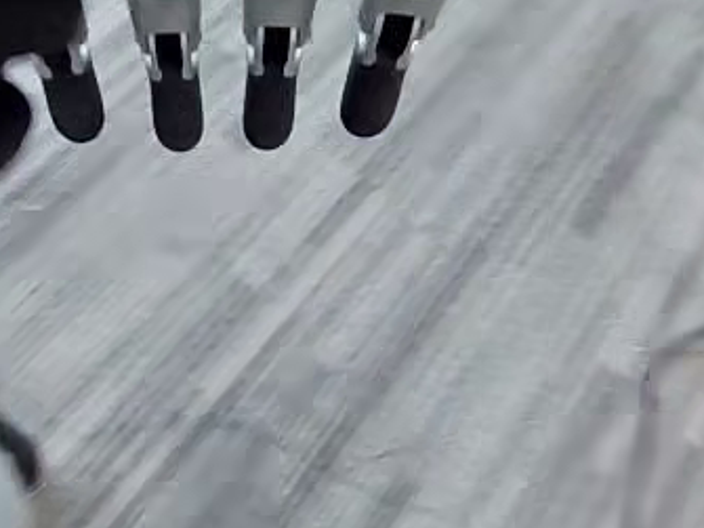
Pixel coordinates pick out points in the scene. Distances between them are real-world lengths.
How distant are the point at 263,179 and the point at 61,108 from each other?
41.4 centimetres

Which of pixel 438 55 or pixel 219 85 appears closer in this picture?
pixel 219 85

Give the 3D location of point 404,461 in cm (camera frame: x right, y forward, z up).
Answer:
(4.1, 53.0, -15.8)

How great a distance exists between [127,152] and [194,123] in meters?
0.40

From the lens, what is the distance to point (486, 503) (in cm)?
54.1

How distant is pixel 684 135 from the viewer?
0.73 meters

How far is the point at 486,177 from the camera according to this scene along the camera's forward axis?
644 mm

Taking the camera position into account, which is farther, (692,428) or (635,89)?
(635,89)

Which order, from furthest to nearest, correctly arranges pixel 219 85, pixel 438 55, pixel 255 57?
1. pixel 438 55
2. pixel 219 85
3. pixel 255 57

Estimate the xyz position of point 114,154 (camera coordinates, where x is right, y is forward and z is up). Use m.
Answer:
(-0.203, 0.543, 0.094)

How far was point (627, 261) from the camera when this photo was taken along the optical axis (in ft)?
2.16

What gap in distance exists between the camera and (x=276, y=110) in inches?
6.91

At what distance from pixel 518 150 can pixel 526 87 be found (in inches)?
2.91

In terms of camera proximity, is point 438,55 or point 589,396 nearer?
point 589,396

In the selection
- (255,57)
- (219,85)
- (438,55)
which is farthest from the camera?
(438,55)

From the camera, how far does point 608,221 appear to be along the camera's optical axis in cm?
66.7

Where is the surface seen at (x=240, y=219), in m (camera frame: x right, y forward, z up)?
(-0.096, 0.557, 0.038)

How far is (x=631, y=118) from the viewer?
71.8cm

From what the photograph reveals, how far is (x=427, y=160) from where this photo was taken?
63.2 centimetres

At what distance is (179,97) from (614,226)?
573 mm

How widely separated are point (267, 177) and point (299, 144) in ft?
0.15

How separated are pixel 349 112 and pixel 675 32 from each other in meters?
0.73

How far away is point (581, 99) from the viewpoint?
0.71 metres
